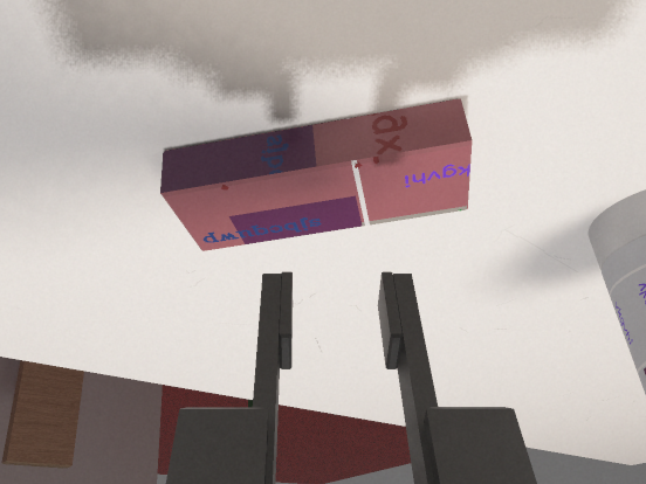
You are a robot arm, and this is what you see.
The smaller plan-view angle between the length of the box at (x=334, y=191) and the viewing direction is 83 degrees.
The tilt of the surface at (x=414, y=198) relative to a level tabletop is 0 degrees.
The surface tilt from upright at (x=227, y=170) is 0 degrees.
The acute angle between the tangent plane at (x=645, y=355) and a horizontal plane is 90 degrees.
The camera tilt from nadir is 61 degrees.
